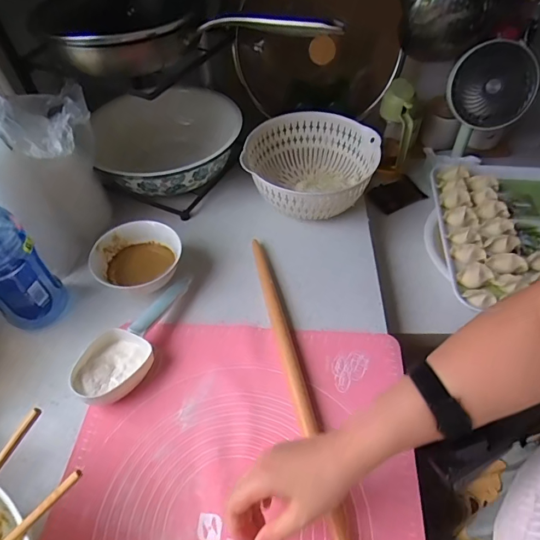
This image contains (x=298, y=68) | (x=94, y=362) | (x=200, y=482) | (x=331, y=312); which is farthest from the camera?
(x=298, y=68)

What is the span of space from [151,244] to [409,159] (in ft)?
1.90

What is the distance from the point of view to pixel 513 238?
66.6 cm

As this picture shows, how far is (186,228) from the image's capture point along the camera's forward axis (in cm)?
75.0

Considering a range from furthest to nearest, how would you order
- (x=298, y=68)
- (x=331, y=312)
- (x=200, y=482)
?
(x=298, y=68), (x=331, y=312), (x=200, y=482)

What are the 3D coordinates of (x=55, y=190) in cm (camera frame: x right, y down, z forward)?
(-32.0, -11.9, 63.8)

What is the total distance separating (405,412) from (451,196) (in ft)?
1.70

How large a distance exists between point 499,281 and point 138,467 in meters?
0.56

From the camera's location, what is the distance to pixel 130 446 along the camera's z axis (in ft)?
1.64

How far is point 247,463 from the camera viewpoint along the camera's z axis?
1.586ft

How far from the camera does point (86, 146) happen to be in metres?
0.65

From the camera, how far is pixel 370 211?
824 mm

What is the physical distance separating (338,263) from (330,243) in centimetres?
4.5

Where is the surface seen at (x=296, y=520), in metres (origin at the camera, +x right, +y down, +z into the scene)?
(0.022, 0.212, 0.353)

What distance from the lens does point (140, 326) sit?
56.6 centimetres

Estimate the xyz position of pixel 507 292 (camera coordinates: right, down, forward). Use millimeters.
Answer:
(360, 34, 621)

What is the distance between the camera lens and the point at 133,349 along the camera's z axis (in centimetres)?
56.2

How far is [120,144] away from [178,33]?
1.146ft

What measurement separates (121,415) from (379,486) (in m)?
0.32

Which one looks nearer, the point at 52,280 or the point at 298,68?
the point at 52,280

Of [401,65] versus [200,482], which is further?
[401,65]

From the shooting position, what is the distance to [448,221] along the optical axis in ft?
2.37

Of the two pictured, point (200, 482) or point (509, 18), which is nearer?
point (200, 482)
